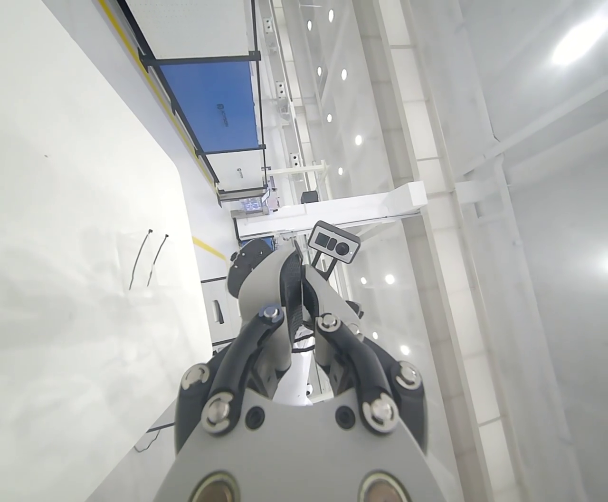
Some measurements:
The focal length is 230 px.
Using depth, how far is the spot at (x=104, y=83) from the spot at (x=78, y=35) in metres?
1.38 m
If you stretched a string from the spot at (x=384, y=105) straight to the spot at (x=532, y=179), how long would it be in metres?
2.50 m
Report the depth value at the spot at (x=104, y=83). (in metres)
0.35 m
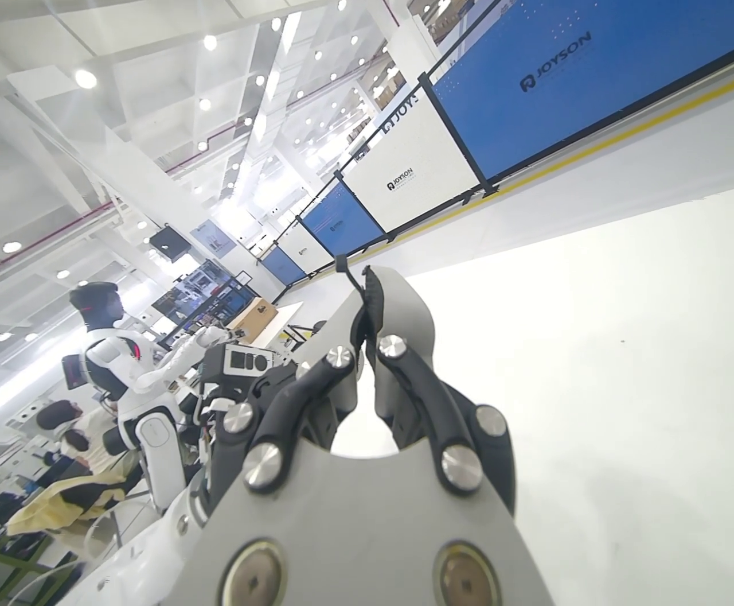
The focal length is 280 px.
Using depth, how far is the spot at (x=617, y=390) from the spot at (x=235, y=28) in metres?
6.15 m
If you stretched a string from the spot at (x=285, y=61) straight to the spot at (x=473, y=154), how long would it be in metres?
4.83 m
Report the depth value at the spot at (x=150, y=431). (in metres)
1.35 m
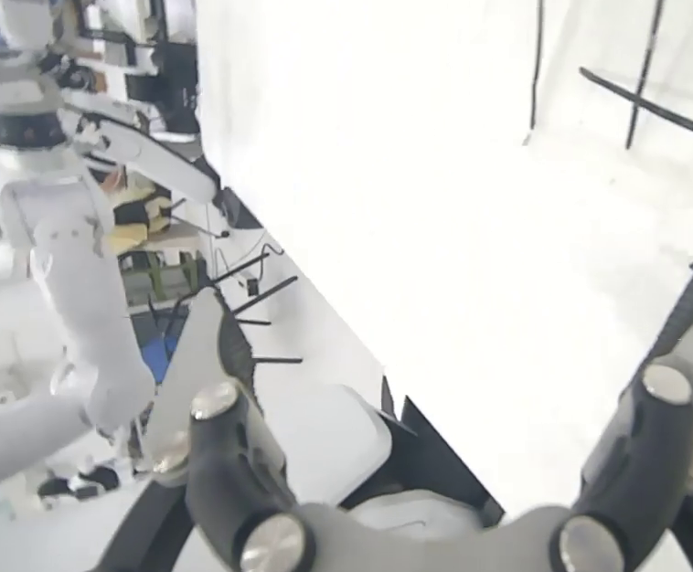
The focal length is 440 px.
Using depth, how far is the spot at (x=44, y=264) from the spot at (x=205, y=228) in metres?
3.28 m
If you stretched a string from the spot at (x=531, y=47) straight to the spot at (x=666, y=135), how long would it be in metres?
0.08 m
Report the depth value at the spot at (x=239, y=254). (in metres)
3.51 m
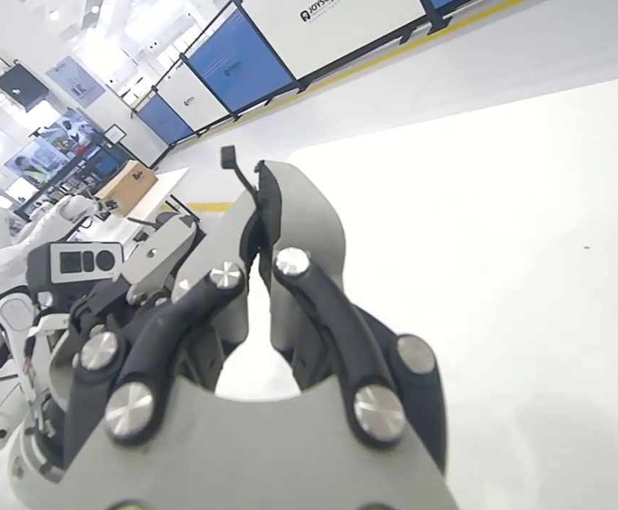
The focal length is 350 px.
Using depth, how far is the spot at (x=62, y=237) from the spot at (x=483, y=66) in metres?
2.12 m
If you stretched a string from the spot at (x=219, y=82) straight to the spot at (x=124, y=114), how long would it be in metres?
2.48 m
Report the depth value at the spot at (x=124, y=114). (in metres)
4.73 m
